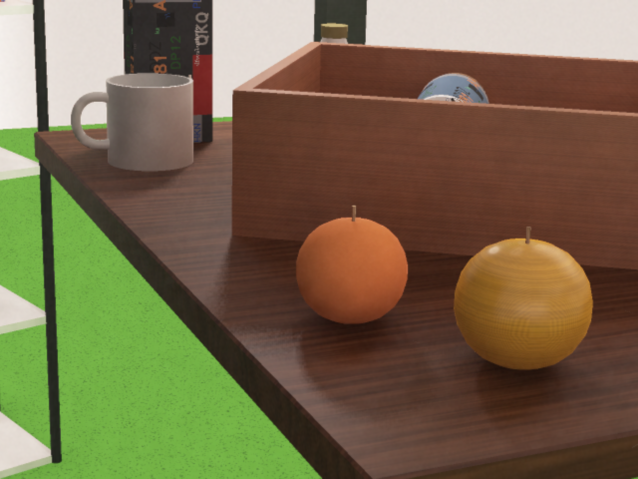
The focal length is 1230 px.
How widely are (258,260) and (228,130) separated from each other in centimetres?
48.6

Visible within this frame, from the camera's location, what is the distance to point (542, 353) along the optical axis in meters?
0.726

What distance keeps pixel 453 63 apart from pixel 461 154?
29.1 centimetres

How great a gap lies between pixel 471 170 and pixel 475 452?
355 mm

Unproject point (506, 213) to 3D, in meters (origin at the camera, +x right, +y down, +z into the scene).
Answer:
(0.147, -0.021, 0.963)

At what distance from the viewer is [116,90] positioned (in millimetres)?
1204

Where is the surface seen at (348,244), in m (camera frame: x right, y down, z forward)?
(0.019, 0.004, 0.792)

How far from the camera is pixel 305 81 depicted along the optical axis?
1.189m

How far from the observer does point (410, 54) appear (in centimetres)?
123.2

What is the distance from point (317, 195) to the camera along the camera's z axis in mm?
990

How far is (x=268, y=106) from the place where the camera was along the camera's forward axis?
0.978 m

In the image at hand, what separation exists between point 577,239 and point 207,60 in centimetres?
52.3

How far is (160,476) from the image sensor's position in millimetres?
2414

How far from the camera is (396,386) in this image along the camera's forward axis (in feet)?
2.386

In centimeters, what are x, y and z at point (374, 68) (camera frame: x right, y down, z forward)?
(5.6, -17.2, 124.3)

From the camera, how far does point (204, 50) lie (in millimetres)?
1319

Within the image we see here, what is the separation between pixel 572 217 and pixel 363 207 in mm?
165

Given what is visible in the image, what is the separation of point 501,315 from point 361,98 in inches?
11.69
